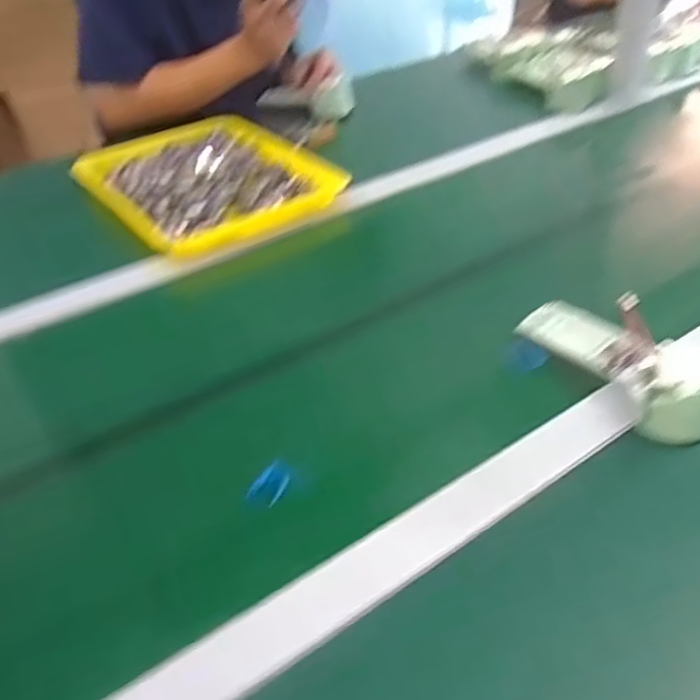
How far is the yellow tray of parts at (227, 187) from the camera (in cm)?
86.5
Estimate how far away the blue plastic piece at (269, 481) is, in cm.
47.5
